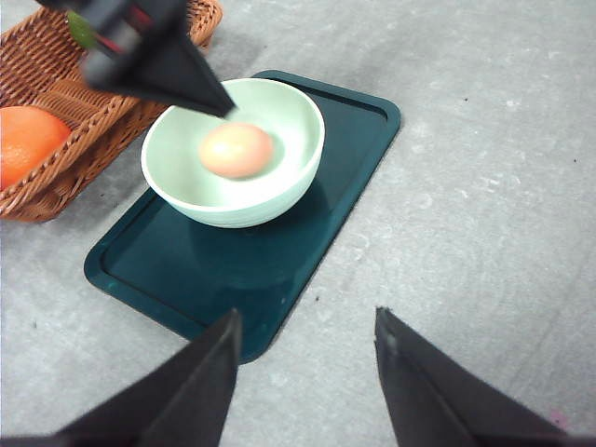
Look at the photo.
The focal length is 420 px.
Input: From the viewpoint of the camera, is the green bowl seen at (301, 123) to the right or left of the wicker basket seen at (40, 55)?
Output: right
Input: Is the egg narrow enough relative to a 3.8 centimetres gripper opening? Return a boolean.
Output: false
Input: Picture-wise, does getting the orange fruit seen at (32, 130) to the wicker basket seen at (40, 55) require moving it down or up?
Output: up
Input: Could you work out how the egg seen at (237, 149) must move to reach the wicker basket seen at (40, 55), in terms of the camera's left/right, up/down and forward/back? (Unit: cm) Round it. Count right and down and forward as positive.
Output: (-22, -12, 11)
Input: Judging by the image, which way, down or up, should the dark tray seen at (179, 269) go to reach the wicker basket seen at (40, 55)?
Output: up
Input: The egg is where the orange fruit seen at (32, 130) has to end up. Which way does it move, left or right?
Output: right
